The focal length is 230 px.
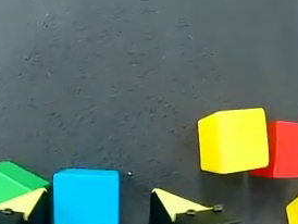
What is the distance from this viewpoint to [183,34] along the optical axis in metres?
0.148

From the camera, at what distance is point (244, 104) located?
0.144 meters

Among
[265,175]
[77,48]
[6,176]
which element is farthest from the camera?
[77,48]

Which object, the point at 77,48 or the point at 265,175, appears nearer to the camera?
the point at 265,175

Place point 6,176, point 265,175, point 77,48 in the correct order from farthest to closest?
point 77,48, point 265,175, point 6,176

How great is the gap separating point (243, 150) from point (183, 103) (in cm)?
4.8

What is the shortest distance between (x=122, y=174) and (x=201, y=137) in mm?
50

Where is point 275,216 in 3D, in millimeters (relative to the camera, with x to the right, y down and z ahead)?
(94, 73, 133)

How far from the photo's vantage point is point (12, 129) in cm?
12.5

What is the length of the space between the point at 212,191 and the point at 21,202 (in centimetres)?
10.7

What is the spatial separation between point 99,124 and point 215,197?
8.4cm

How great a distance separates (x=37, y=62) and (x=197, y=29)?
11.1 cm

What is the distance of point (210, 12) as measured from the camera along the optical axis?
0.154m

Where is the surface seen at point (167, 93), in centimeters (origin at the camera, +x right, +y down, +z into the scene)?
(1.1, -1.1, 13.9)

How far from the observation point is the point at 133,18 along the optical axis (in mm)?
147

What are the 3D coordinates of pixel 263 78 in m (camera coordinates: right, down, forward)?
(0.084, -0.022, 0.149)

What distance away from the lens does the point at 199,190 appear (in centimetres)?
13.1

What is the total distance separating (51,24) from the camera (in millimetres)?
140

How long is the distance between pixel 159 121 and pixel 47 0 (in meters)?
0.119

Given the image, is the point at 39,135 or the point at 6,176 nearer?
the point at 6,176

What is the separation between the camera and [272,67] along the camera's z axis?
15.2 centimetres

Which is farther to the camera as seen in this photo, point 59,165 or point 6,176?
point 59,165

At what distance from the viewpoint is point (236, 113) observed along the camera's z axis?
0.358 feet
